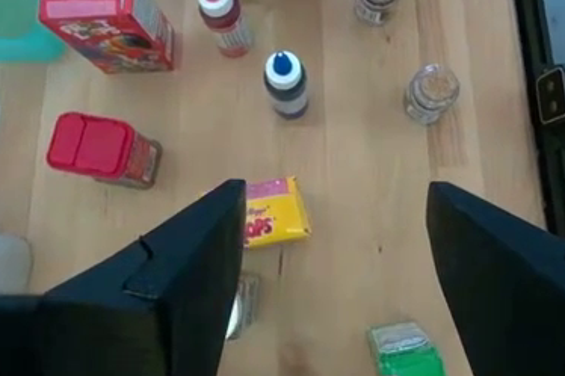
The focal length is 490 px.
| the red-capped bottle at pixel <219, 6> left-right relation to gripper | left |
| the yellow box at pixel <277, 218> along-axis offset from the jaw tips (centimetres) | 18 |
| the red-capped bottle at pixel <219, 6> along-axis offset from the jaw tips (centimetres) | 31 |
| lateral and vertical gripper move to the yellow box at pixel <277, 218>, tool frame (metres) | left: 0.02, down: 0.12 |
